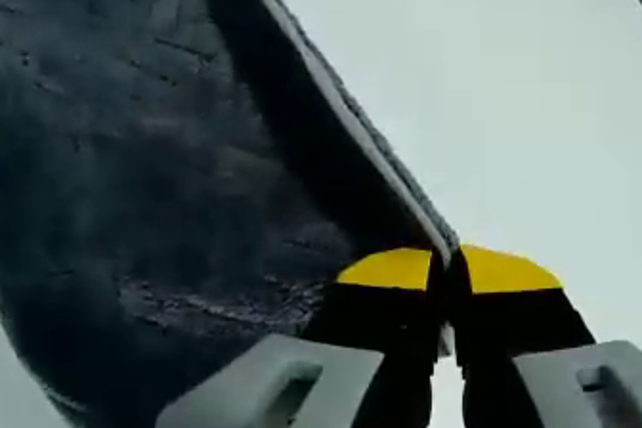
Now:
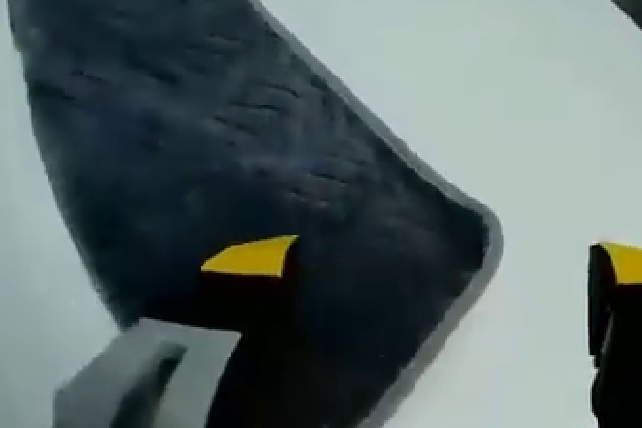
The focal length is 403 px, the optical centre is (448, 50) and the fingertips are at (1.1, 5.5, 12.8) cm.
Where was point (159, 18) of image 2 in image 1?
out of view
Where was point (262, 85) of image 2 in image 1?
[199, 27]
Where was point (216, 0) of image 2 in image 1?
out of view
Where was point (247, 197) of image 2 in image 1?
[140, 168]
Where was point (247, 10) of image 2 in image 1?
out of view
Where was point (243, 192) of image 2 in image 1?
[136, 160]
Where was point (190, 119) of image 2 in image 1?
[98, 60]
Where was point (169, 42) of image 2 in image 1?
out of view
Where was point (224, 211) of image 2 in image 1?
[112, 180]
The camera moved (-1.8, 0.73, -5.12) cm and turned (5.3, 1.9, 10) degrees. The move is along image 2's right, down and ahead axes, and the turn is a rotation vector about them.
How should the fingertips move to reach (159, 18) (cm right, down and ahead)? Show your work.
Same point in image 1: out of view, so can't triangulate
Depth ≈ 19.2 cm
Right of the camera ≈ -17.0 cm
Down from the camera ≈ -1.9 cm
From the fingertips = (right, down, depth) − fingertips = (-17.0, -1.9, 19.2) − (1.1, 5.5, 12.8) = (-18.1, -7.4, 6.4) cm
Is that point where the fingertips would close? no
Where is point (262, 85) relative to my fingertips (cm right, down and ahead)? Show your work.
Same point in image 1: (199, 27)
Lens distortion: too large to triangulate
Depth ≈ 20.9 cm
Right of the camera ≈ -10.5 cm
Down from the camera ≈ 1.9 cm
From the fingertips = (right, down, depth) − fingertips = (-10.5, 1.9, 20.9) − (1.1, 5.5, 12.8) = (-11.6, -3.6, 8.1) cm
Is that point where the fingertips would close? no
